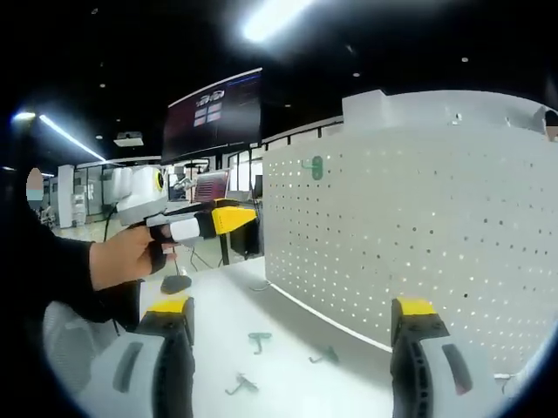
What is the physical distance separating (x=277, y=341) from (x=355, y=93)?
10.566 ft

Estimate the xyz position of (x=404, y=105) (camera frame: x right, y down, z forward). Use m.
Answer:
(1.687, -1.598, 2.001)

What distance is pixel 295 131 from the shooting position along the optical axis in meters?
4.238

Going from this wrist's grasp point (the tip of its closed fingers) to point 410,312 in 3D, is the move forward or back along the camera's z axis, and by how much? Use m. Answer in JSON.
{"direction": "back", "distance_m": 0.060}

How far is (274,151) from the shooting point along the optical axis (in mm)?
424

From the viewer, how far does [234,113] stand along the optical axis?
0.612 meters

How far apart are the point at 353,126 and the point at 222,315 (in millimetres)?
2985

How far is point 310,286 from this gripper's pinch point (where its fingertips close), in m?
0.269

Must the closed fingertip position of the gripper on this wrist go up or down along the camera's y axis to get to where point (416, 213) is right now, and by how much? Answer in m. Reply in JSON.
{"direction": "up", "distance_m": 0.055}

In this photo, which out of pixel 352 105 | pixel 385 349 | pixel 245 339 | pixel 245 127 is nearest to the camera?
pixel 385 349

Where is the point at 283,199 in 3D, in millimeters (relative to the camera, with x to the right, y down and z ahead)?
(-14, -31, 414)

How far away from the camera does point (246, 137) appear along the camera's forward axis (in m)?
0.610

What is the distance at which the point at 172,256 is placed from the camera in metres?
0.250

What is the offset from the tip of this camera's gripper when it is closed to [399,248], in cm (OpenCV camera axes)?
(14.5, -0.5, 9.9)

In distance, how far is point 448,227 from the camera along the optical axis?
169mm

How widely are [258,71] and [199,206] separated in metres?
0.638

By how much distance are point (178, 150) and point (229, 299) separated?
70.9 cm

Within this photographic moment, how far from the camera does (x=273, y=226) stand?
459 mm

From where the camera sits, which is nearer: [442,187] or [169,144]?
[442,187]

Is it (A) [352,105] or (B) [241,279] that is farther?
(A) [352,105]

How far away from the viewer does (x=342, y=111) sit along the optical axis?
10.143 feet

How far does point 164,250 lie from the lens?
23.0 centimetres

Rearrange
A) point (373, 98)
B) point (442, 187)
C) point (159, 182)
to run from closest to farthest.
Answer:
point (442, 187) → point (159, 182) → point (373, 98)

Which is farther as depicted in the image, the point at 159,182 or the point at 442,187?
the point at 159,182

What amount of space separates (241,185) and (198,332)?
5403mm

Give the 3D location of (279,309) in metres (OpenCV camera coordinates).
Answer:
(-0.025, 0.225, 0.390)

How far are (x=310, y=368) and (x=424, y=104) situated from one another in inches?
118.36
